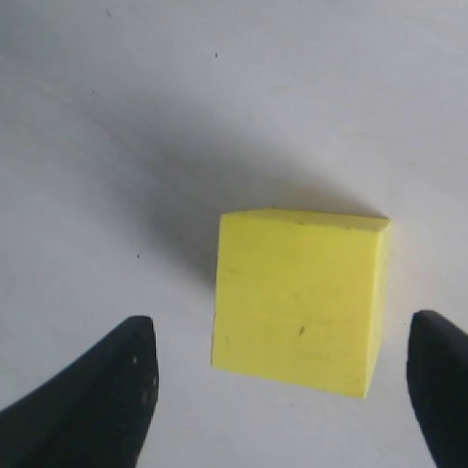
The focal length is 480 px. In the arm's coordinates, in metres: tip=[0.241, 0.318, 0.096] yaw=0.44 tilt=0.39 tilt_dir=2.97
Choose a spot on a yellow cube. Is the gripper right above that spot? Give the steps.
Yellow cube: at (300, 299)
Going straight down, the gripper lands at: (326, 291)
Error right in the picture ≈ -0.010 m
Error up in the picture ≈ -0.004 m
Picture right, in the arm's axes = (cos(yaw), sin(yaw)) = (cos(0.44), sin(0.44)) = (0.905, 0.426)
Picture up, in the arm's axes = (-sin(yaw), cos(yaw)) = (-0.426, 0.905)
Move = error right × picture right + error up × picture up = -0.010 × (0.905, 0.426) + (-0.004) × (-0.426, 0.905) = (-0.007, -0.008) m
Goal = tip + move = (0.241, 0.318) + (-0.007, -0.008) = (0.234, 0.310) m
Length of the move = √((-0.007)² + (-0.008)²) = 0.011 m
Lined up (within 0.02 m)? 0.011 < 0.02, so yes
